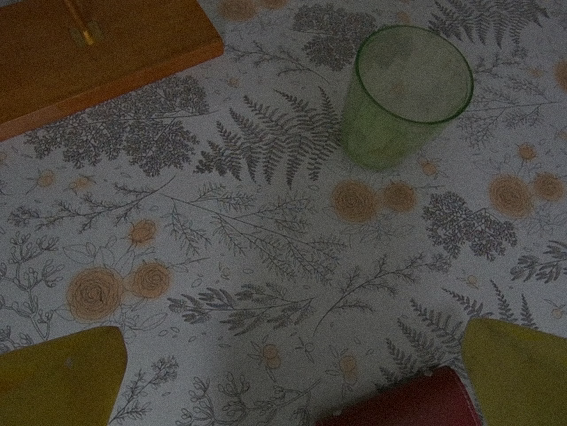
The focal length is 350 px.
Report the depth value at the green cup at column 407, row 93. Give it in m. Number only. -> 0.278
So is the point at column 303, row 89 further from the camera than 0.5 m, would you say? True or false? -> false
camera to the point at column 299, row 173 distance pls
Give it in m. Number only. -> 0.302
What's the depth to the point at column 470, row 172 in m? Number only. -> 0.317
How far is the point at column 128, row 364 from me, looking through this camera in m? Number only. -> 0.242
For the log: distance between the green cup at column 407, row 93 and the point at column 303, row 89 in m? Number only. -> 0.100
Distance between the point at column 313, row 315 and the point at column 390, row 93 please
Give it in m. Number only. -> 0.189
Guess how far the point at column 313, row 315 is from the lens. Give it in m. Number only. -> 0.264
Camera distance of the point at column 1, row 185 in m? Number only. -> 0.276
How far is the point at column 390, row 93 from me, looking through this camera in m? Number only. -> 0.283
